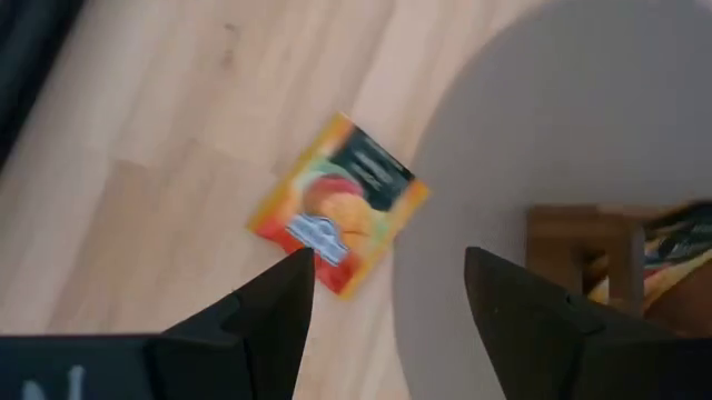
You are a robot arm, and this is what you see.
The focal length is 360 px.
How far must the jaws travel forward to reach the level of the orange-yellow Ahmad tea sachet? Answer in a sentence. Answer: It's 75 mm.
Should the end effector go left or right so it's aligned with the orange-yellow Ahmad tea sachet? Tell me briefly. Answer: Hmm, left.
